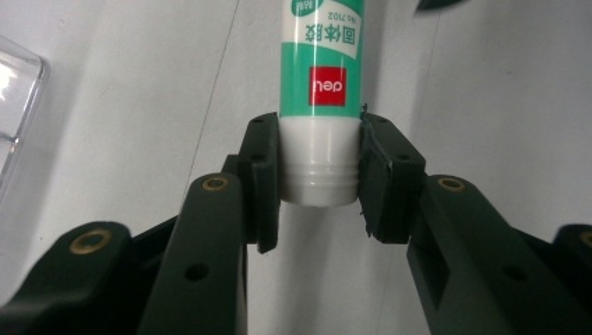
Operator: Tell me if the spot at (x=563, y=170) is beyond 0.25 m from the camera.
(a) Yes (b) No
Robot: (b)
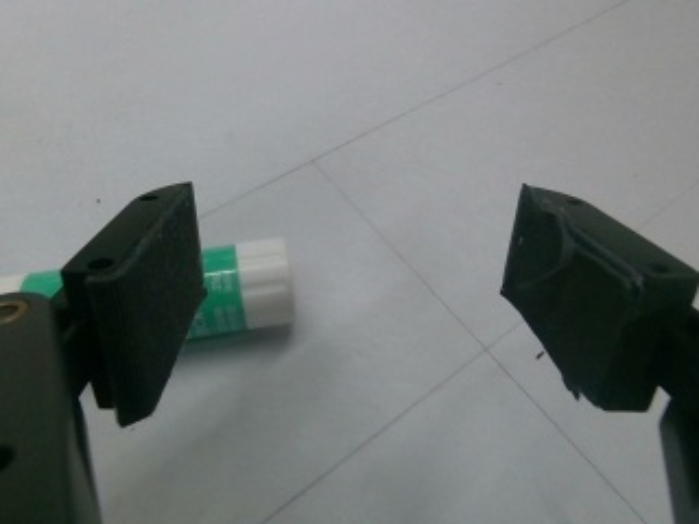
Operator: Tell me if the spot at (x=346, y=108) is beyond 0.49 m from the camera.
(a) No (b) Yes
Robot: (a)
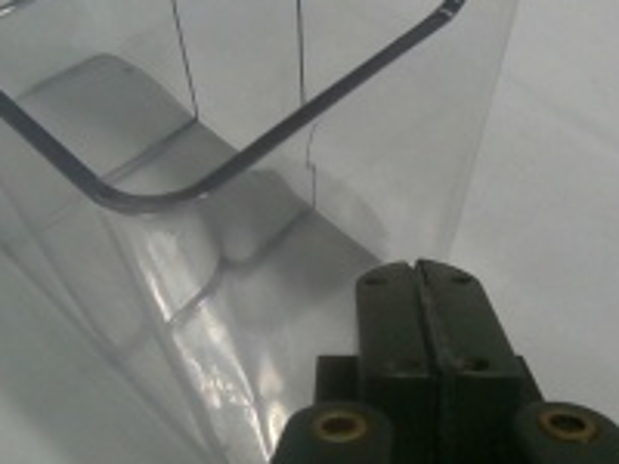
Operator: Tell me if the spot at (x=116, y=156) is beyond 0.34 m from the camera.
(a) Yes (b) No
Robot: (b)
